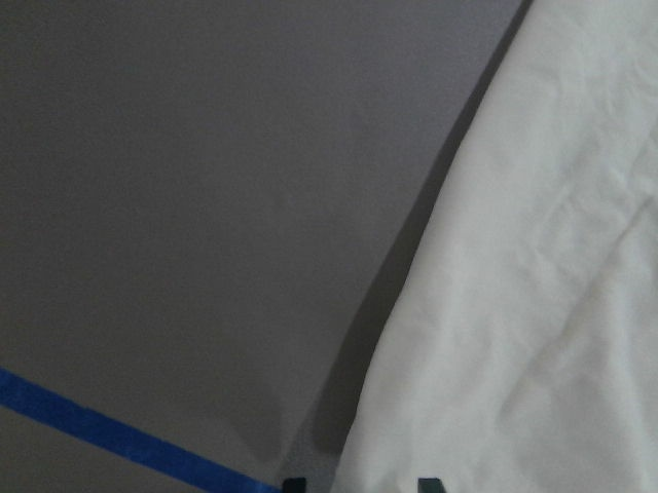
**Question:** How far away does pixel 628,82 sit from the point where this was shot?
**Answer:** About 18.9 cm

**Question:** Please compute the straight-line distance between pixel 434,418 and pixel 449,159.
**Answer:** About 9.5 cm

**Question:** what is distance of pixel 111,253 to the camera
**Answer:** About 14.7 cm

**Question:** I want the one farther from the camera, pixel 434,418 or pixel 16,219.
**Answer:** Pixel 434,418

